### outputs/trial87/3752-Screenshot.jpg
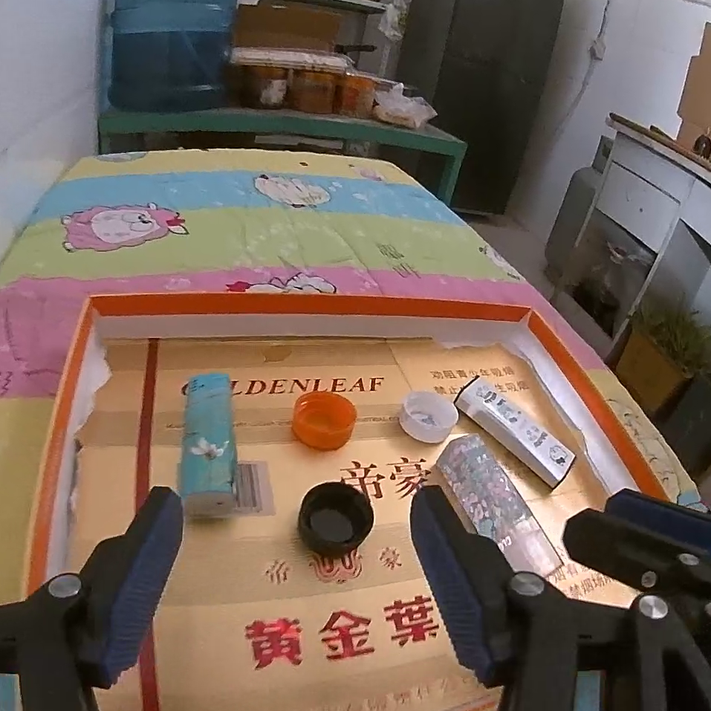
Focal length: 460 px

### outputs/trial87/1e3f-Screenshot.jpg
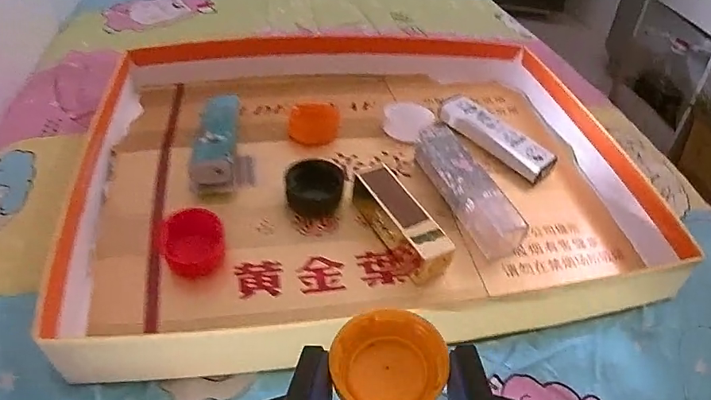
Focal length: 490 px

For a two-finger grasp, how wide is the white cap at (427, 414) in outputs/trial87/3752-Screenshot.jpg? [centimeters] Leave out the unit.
3.1
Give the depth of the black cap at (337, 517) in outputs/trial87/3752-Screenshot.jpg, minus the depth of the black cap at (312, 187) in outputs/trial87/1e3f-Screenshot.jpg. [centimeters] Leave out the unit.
-5.1
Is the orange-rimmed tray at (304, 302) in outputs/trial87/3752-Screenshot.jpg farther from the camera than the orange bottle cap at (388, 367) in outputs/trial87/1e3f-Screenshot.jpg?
yes
